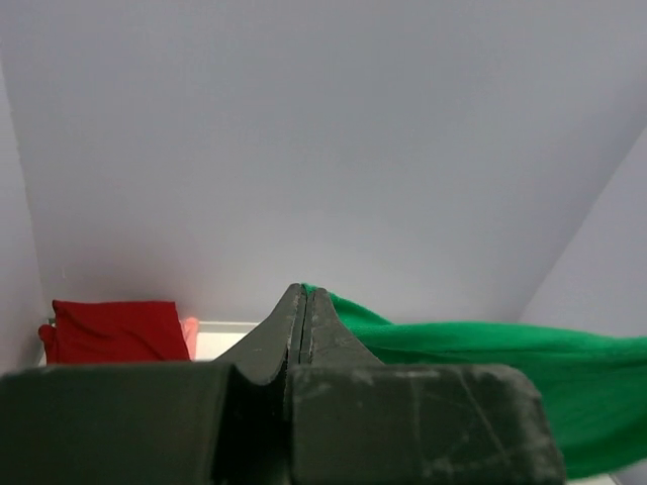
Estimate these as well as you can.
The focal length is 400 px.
Prompt: The salmon pink t-shirt at (190,331) is how far from the dark red cloth t-shirt at (116,331)? Report lengths in centimetres. Just the number.
Response: 15.4

Prompt: Can you see whether the dark red cloth t-shirt at (116,331) or the spot at (221,81) is farther from the camera?
Response: dark red cloth t-shirt at (116,331)

Prompt: From the viewpoint of this shot, is the salmon pink t-shirt at (190,331) under 200 centimeters away?
Response: yes

Prompt: Distance from the spot at (35,250) to the spot at (111,256)? Report lengths in centimetres. Just the number.
Response: 12.5

Prompt: the depth at the spot at (35,250)? Report lengths in centimetres. Just the number.
Response: 71.5

Prompt: i need the depth for the spot at (614,72)
Report lengths in centimetres. Just the number.
Response: 73.7

Prompt: Can you tell if the spot at (496,185) is more than 110 centimeters away from the camera?
Response: no

Prompt: How far would I have to move to get from the spot at (375,174) to the spot at (328,47) in a straight line? Report lengths in centimetres. Just the number.
Response: 24.6

